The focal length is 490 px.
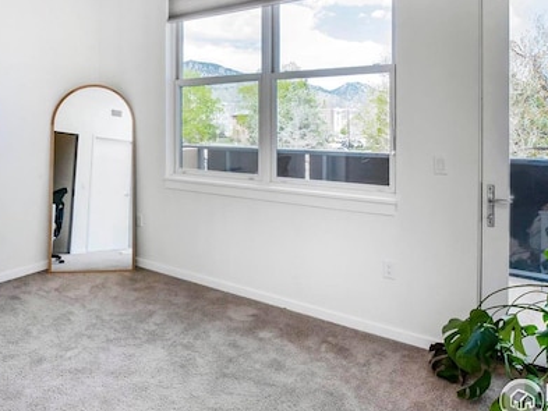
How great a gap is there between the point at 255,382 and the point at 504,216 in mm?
1591

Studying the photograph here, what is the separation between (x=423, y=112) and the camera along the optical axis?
2.96 meters

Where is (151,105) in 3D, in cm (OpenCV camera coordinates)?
(-109, -89, 426)

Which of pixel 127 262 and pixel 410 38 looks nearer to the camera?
pixel 410 38

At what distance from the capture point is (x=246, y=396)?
238cm

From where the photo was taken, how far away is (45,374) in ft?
8.14

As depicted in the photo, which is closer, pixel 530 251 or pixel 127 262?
pixel 530 251

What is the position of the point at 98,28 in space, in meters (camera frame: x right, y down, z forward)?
(-1.68, -1.69, 4.53)

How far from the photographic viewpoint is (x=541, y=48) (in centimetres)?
266

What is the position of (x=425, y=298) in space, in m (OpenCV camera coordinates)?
(0.89, 0.55, 3.03)

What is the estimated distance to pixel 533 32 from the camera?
268 cm

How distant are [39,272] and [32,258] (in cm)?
14

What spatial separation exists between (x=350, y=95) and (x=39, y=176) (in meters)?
2.74

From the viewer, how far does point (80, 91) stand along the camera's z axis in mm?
4296

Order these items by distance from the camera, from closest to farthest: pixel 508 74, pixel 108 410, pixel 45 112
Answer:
pixel 108 410
pixel 508 74
pixel 45 112

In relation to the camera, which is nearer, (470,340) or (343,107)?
(470,340)

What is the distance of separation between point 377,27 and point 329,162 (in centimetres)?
92

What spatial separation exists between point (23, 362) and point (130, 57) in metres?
2.83

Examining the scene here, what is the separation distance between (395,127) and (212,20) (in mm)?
1851

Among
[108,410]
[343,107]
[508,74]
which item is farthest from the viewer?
[343,107]

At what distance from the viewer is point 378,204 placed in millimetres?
3135

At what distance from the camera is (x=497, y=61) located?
2744 millimetres

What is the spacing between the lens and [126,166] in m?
4.38
